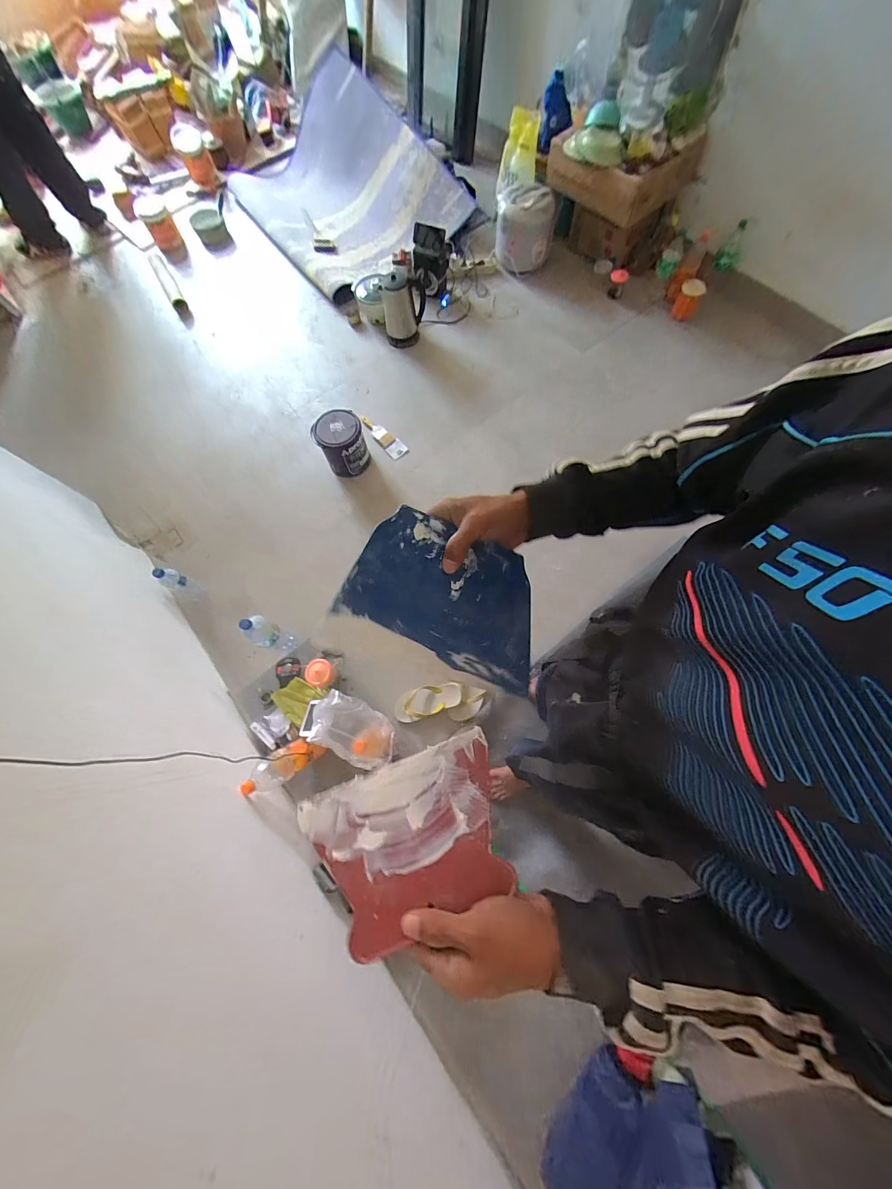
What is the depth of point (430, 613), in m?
0.372
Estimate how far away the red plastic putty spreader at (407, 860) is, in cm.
31.3
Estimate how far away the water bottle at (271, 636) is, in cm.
125.0
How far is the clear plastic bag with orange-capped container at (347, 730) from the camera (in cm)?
98.4
